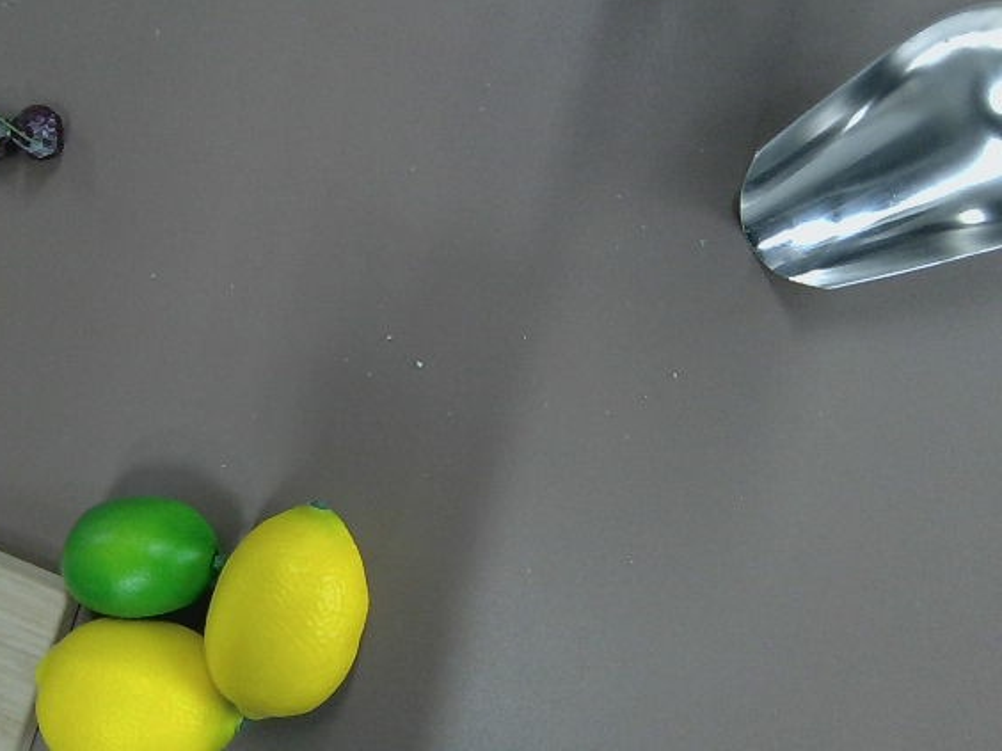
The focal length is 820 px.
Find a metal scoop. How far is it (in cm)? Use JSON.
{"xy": [889, 146], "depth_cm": 35.3}
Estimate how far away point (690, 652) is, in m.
0.370
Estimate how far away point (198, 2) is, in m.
0.419
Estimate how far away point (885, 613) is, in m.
0.361
